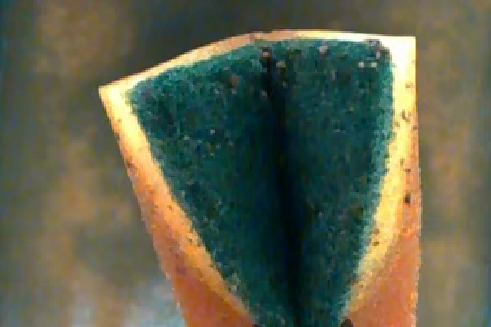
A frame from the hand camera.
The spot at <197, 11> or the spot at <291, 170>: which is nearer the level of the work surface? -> The spot at <197, 11>
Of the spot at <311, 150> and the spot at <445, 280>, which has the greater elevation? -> The spot at <311, 150>
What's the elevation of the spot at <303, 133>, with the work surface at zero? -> 87 mm
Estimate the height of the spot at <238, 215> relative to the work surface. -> 89 mm
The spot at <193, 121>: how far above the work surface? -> 87 mm
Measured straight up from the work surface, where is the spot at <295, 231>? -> 89 mm
